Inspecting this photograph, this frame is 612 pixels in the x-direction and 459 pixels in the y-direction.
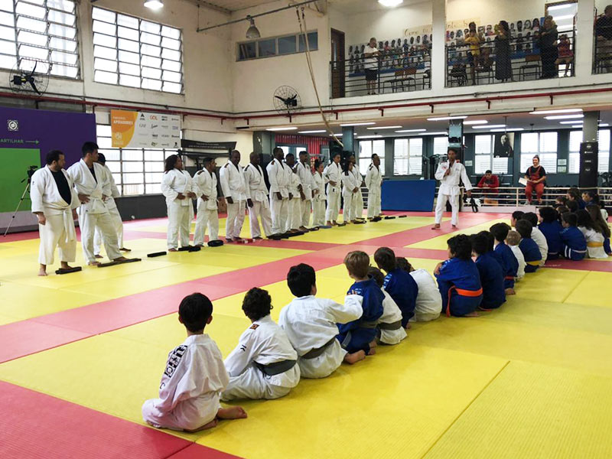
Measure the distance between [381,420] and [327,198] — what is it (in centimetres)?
1124

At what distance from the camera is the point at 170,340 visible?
4699 mm

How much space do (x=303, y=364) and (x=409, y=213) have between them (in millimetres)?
14544

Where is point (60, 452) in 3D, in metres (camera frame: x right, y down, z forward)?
(-1.29, 1.17, 2.82)

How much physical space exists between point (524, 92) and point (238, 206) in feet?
31.5

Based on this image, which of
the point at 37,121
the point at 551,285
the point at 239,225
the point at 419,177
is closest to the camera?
the point at 551,285

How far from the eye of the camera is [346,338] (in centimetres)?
418

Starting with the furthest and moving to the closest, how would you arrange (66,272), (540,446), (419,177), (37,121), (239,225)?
(419,177) → (37,121) → (239,225) → (66,272) → (540,446)

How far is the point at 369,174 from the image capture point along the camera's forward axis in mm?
15016

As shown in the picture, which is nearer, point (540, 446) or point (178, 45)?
point (540, 446)

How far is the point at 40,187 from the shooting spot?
761 cm

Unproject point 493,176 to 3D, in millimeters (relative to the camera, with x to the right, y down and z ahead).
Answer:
(6613, -1880, 19062)

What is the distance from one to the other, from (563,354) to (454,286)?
124 cm

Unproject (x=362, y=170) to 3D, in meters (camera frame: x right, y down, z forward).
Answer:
(2.93, -3.05, 28.14)

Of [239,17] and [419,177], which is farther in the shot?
[419,177]

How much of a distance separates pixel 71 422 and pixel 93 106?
14022 millimetres

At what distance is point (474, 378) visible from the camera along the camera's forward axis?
374 cm

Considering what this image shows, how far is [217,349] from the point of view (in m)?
3.12

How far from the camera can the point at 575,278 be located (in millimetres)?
7039

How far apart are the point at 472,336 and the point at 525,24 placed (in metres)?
17.1

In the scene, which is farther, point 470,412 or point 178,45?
point 178,45

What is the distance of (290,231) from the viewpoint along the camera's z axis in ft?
40.4

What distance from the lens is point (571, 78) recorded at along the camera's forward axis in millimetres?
14961
